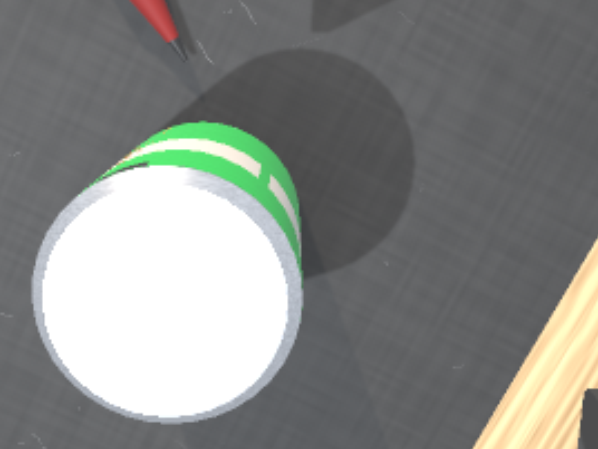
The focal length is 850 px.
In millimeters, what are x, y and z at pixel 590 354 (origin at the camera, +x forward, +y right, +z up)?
(353, 121, -54)

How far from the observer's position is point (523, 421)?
0.36 metres

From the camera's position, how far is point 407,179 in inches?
13.19

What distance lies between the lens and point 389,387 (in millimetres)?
355

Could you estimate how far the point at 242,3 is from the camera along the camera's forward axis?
319 millimetres

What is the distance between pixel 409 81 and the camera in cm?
32.6

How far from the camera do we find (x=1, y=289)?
344 mm

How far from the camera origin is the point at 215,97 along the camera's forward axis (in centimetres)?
32.7

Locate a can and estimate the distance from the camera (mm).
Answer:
(175, 275), 229 mm

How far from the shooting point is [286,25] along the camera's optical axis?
32.1 centimetres
